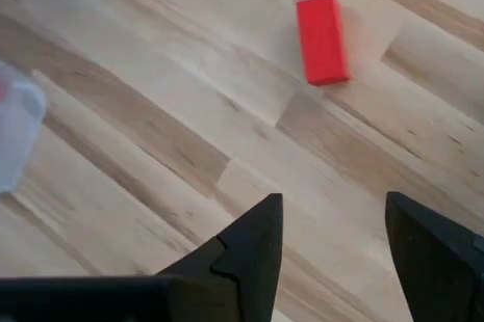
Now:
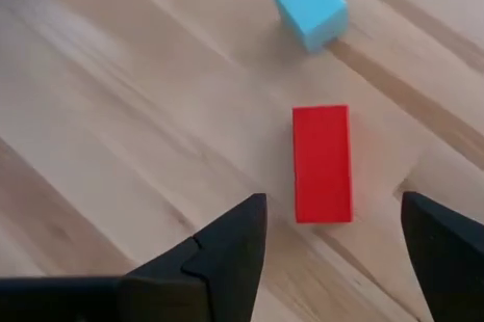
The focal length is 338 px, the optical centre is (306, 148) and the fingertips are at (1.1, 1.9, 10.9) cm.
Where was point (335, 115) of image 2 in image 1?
[326, 2]
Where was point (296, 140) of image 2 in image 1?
[300, 26]
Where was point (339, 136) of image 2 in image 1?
[330, 16]
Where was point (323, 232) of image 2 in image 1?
[331, 95]
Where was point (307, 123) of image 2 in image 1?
[307, 11]
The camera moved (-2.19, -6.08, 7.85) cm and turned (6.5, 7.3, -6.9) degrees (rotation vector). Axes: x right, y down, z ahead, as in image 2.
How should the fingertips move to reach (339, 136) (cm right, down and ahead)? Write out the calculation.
In image 1: (330, 16)
Lens distortion: small
Without the rotation = (330, 16) rotated by (-6.5, -7.3, 6.9) degrees = (300, 60)
Shift in y = 60 - 136 = -76 px
Pixels from centre = 60 - 148 = -88 px
Depth = (focal length * move down - pixels from centre * move ahead) / shift = (338 * (-6.08) - (-88) * 7.85) / (-76) = (-2055.04 - (-690.8)) / (-76) = -1364.24 / (-76) = 18.0 cm
Right of the camera = (x - centre x) * depth / focal length = (339 - 306) * 18.0 / 338 = 1.8 cm
Down from the camera = (y - centre y) * depth / focal length = (136 - 148) * 18.0 / 338 = -0.6 cm
From the fingertips = (right, down, depth) - fingertips = (1.8, -0.6, 18.0) - (1.1, 1.9, 10.9) = (0.7, -2.5, 7.1) cm
Between the fingers? no
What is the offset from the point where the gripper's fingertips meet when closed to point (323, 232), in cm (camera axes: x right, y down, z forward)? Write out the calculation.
In image 1: (331, 95)
Lens distortion: small
Without the rotation = (331, 95) rotated by (-6.5, -7.3, 6.9) degrees = (292, 135)
Shift in y = 135 - 232 = -97 px
Pixels from centre = 135 - 148 = -13 px
Depth = (focal length * move down - pixels from centre * move ahead) / shift = (338 * (-6.08) - (-13) * 7.85) / (-97) = (-2055.04 - (-102.05)) / (-97) = -1952.99 / (-97) = 20.1 cm
Right of the camera = (x - centre x) * depth / focal length = (323 - 306) * 20.1 / 338 = 1.0 cm
Down from the camera = (y - centre y) * depth / focal length = (232 - 148) * 20.1 / 338 = 5.0 cm
From the fingertips = (right, down, depth) - fingertips = (1.0, 5.0, 20.1) - (1.1, 1.9, 10.9) = (-0.1, 3.1, 9.2) cm
Between the fingers? no
